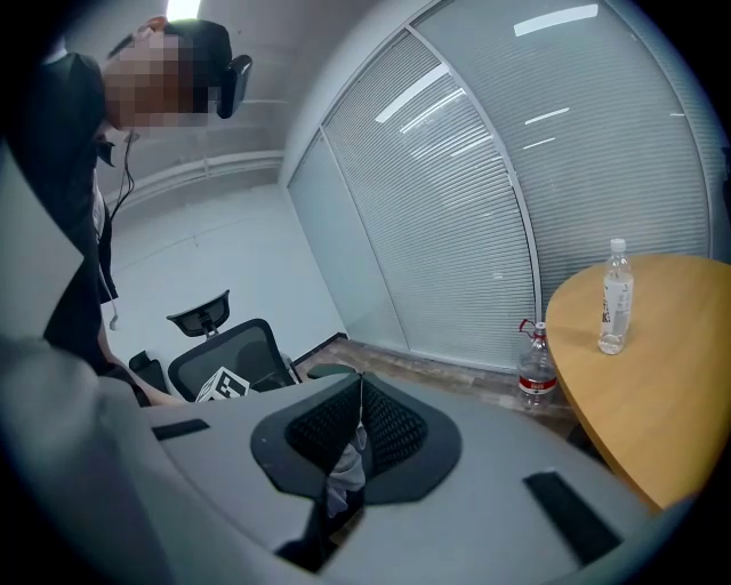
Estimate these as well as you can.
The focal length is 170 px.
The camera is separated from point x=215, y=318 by 0.75 meters.
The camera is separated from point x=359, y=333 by 2.29 meters.
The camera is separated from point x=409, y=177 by 1.00 meters.
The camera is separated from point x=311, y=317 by 2.48 meters.
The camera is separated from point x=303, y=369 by 2.20 meters.
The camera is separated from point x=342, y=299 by 2.28 meters.
